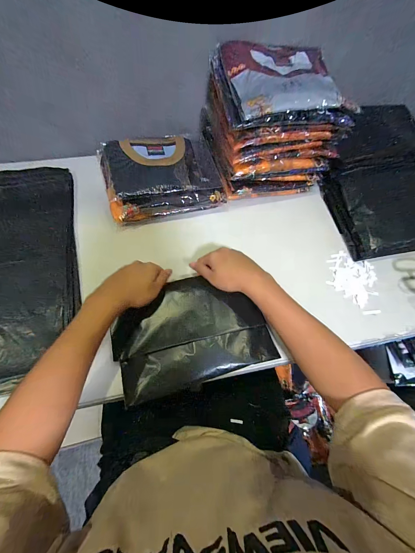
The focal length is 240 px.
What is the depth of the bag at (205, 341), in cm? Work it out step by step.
Opposite edges: (113, 359), (259, 309)
Real span ≈ 28.5 cm
Apparent span = √((259 - 113)² + (359 - 309)²) = 154 px
Distance = focal length · real span / apparent span = 240 · 28.5 / 154 = 44.4 cm
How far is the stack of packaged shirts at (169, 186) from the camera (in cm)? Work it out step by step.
Opposite edges: (105, 187), (216, 164)
Real span ≈ 26.7 cm
Apparent span = √((216 - 105)² + (187 - 164)²) = 113 px
Distance = focal length · real span / apparent span = 240 · 26.7 / 113 = 56.7 cm
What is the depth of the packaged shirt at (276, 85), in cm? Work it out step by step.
Opposite edges: (225, 112), (360, 109)
Real span ≈ 26.6 cm
Apparent span = √((360 - 225)² + (112 - 109)²) = 135 px
Distance = focal length · real span / apparent span = 240 · 26.6 / 135 = 47.3 cm
